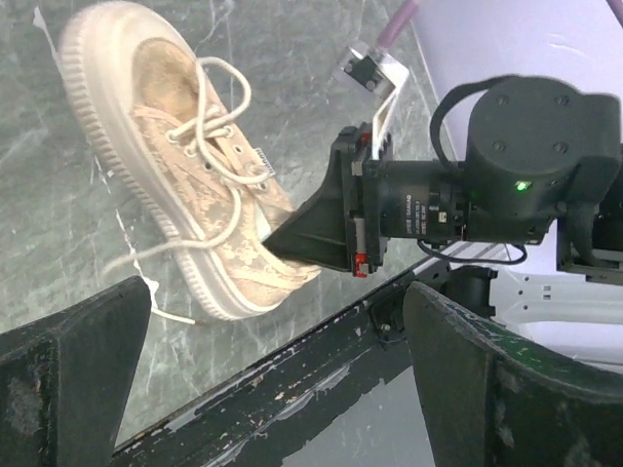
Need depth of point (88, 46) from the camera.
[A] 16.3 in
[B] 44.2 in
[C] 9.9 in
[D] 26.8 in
C
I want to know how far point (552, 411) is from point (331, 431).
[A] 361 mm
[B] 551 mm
B
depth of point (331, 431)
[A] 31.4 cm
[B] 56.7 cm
B
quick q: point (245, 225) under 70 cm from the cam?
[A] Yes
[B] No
A
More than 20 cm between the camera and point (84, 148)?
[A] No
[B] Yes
B
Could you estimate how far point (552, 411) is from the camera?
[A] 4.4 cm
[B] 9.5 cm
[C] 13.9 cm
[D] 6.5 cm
D
